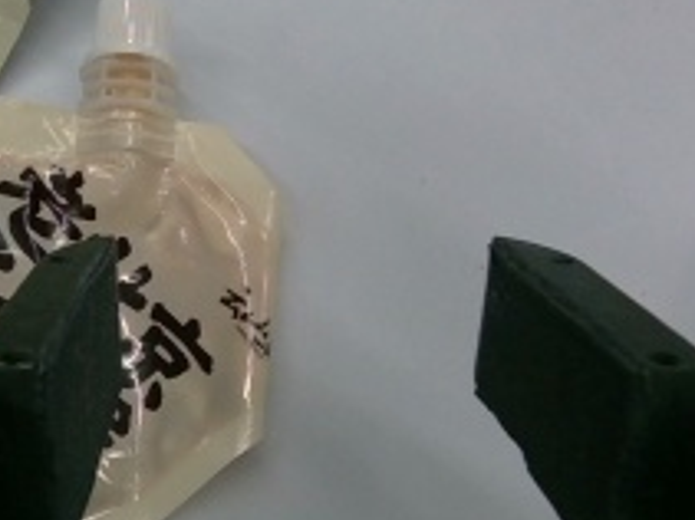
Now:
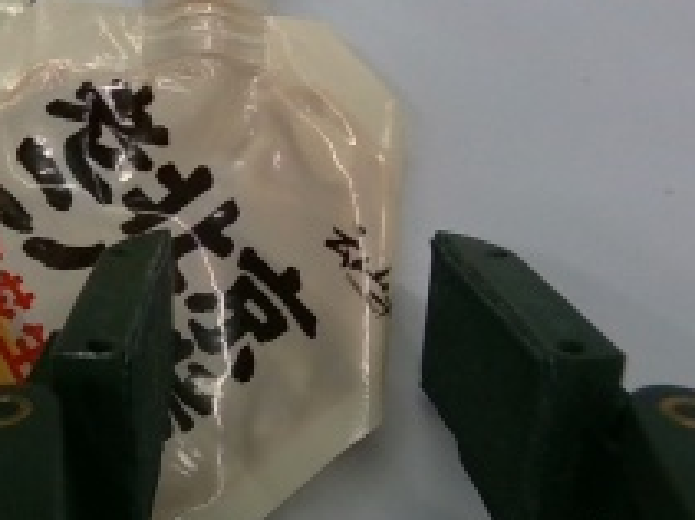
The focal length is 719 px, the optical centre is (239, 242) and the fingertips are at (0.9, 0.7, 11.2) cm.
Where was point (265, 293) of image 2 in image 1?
[172, 339]
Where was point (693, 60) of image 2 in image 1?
[504, 167]
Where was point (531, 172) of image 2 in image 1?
[381, 250]
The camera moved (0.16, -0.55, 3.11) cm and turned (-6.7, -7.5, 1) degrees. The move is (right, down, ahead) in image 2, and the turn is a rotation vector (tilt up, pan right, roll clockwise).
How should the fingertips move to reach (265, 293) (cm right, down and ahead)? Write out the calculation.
Match in image 1: (172, 339)
Lens distortion: small
Corrected for the turn = (172, 339) rotated by (6.7, 7.5, -1) degrees = (268, 254)
Disparity in y = 254 - 293 = -39 px
Pixels from centre = 254 - 242 = 12 px
Depth = (focal length * move down - pixels from centre * move ahead) / disparity = (719 * (-0.55) - 12 * 3.11) / (-39) = (-395.45 - 37.32) / (-39) = -432.77 / (-39) = 11.1 cm
Right of the camera = (x - centre x) * depth / focal length = (265 - 239) * 11.1 / 719 = 0.4 cm
Down from the camera = (y - centre y) * depth / focal length = (293 - 242) * 11.1 / 719 = 0.8 cm
From the fingertips = (right, down, depth) - fingertips = (0.4, 0.8, 11.1) - (0.9, 0.7, 11.2) = (-0.5, 0.1, -0.1) cm
If I closed now, would that point be between the fingertips? yes
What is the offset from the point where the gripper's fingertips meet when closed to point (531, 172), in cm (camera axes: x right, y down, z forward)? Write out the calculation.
Match in image 1: (381, 250)
Lens distortion: small
Corrected for the turn = (381, 250) rotated by (6.7, 7.5, -1) degrees = (483, 161)
Disparity in x = 483 - 531 = -48 px
Pixels from centre = 483 - 239 = 244 px
Depth = (focal length * move right - pixels from centre * move ahead) / disparity = (719 * 0.16 - 244 * 3.11) / (-48) = (115.04 - 758.84) / (-48) = -643.8 / (-48) = 13.4 cm
Right of the camera = (x - centre x) * depth / focal length = (531 - 239) * 13.4 / 719 = 5.4 cm
Down from the camera = (y - centre y) * depth / focal length = (172 - 242) * 13.4 / 719 = -1.3 cm
From the fingertips = (right, down, depth) - fingertips = (5.4, -1.3, 13.4) - (0.9, 0.7, 11.2) = (4.5, -2.0, 2.2) cm
If I closed now, would that point be between the fingertips? no
